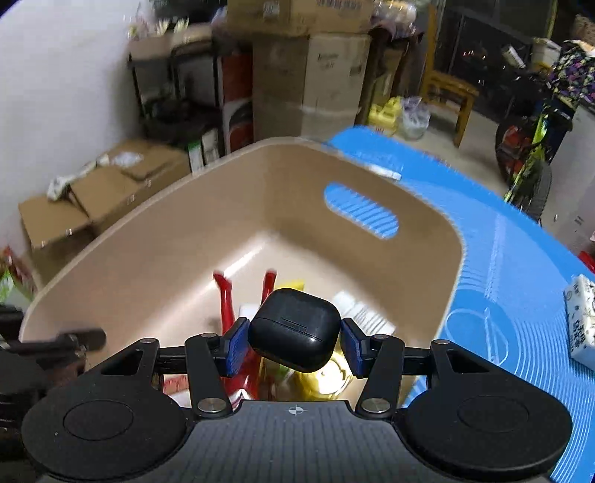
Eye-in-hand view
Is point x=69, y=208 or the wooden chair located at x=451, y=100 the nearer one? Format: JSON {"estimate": "point x=69, y=208"}
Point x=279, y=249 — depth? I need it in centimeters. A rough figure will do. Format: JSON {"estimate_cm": 32}
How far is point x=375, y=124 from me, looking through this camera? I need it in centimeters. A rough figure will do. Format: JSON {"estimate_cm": 126}
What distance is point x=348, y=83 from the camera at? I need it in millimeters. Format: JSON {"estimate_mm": 881}
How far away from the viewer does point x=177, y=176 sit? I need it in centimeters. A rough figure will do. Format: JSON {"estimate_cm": 84}
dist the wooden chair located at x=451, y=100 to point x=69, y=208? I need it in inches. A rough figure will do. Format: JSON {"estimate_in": 90}
